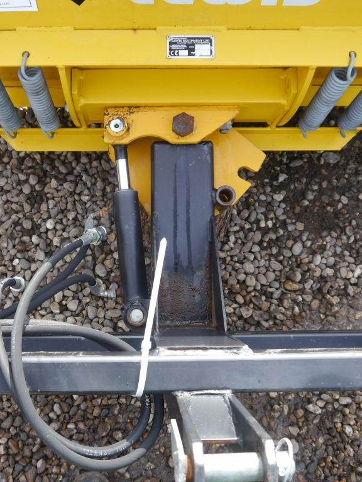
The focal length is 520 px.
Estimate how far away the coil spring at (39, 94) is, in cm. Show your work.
Endpoints: (22, 54), (54, 133)
Real span ~ 15.0 cm
Span in pixels = sqrt((54 - 22)**2 + (133 - 54)**2) = 85 px
Distance from the camera = focal length * real span / span in pixels = 520 * 15.0 / 85 = 91.8 cm
